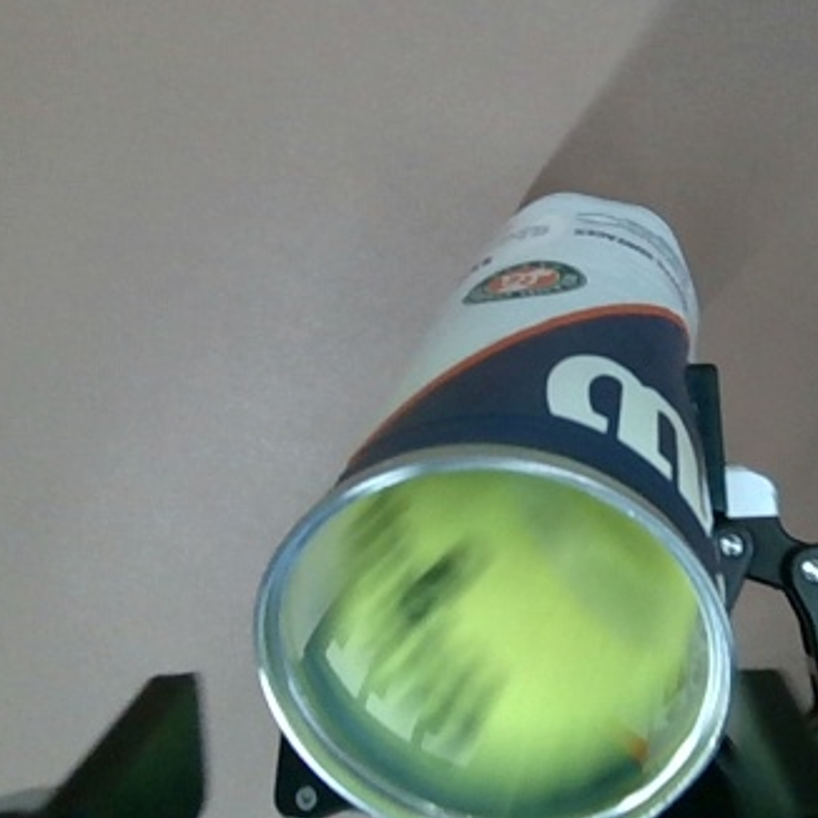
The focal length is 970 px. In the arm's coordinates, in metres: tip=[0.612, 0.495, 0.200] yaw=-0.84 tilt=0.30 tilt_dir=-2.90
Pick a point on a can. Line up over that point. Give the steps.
Can: at (493, 623)
Where the gripper would land: (479, 663)
Error right in the image ~ 0.002 m
Error up in the image ~ 0.005 m
Image right, in the arm's axes = (cos(yaw), sin(yaw)) = (cos(-0.84), sin(-0.84)) = (0.667, -0.745)
Image up, in the arm's axes = (-sin(yaw), cos(yaw)) = (0.745, 0.667)
Move = error right * image right + error up * image up = 0.002 * (0.667, -0.745) + 0.005 * (0.745, 0.667) = (0.005, 0.002) m
Target = tip + move = (0.612, 0.495) + (0.005, 0.002) = (0.617, 0.497) m
Distance to move = sqrt(0.005**2 + 0.002**2) = 0.005 m
Lined up already (within 0.02 m)? 0.005 < 0.02, so yes
